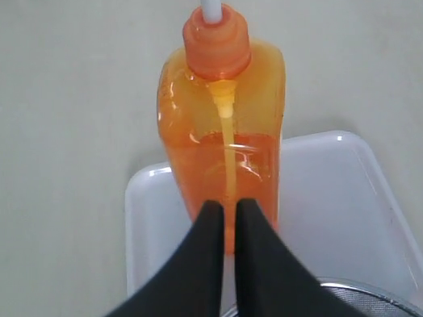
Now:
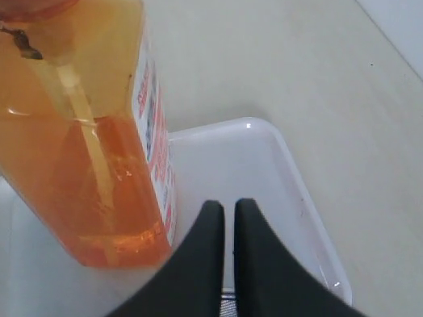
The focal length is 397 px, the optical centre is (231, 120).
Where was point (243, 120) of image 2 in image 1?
[334, 133]
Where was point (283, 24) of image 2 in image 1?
[370, 41]
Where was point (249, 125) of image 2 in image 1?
[339, 138]
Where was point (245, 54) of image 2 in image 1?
[334, 70]
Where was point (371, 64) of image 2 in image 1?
out of view
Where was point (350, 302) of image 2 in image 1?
out of view
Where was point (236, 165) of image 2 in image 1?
[328, 174]
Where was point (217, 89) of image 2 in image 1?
[309, 103]
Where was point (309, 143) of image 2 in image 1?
[397, 156]
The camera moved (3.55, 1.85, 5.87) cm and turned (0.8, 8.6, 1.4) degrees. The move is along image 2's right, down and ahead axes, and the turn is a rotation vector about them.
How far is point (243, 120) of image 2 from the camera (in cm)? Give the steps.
Same point in image 1: (334, 133)
Lens distortion: small
Corrected for the turn = (334, 133) rotated by (-0.8, -8.6, -1.4) degrees = (273, 136)
Shift in x = 273 − 243 = 30 px
Pixels from centre = 273 − 231 = 42 px
Depth = (focal length × move right − pixels from centre × move ahead) ÷ shift = (397 × 3.55 − 42 × 5.87) ÷ 30 = (1409.35 − 246.54) ÷ 30 = 1162.81 ÷ 30 = 38.8 cm
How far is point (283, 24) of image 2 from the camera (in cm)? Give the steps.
Same point in image 1: (370, 41)
Lens distortion: small
Corrected for the turn = (370, 41) rotated by (-0.8, -8.6, -1.4) degrees = (304, 47)
Shift in y = 47 − 24 = 23 px
Pixels from centre = 47 − 120 = -73 px
Depth = (focal length × move down − pixels from centre × move ahead) ÷ shift = (397 × 1.85 − (-73) × 5.87) ÷ 23 = (734.45 − (-428.51)) ÷ 23 = 1162.96 ÷ 23 = 50.6 cm
